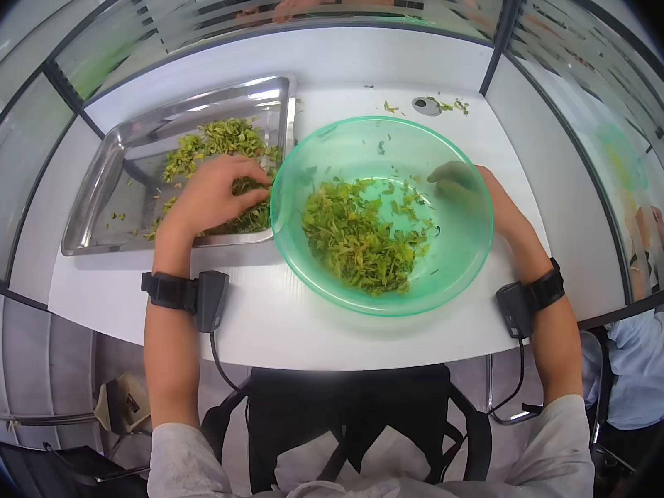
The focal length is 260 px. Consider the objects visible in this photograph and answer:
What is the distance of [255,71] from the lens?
420 mm

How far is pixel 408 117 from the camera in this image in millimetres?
386

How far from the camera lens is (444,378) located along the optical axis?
482mm

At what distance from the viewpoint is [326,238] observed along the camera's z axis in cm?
28.2

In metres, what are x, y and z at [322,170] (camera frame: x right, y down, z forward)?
(-0.012, -0.111, 0.350)

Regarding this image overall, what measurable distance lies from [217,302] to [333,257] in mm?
140

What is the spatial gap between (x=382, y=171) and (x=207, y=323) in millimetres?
299

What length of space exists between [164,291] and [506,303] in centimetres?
38.5

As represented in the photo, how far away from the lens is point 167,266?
231mm

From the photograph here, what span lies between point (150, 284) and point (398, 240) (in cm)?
29.2

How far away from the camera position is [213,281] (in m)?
0.256

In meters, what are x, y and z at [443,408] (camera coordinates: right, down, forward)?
(0.259, 0.364, 0.459)

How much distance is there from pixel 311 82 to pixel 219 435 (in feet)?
2.211

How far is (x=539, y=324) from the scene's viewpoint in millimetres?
223

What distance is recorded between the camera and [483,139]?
364mm

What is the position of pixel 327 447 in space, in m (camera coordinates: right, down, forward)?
(-0.003, 0.365, 0.363)

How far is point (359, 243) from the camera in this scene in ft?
0.954

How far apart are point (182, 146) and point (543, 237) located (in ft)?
2.090
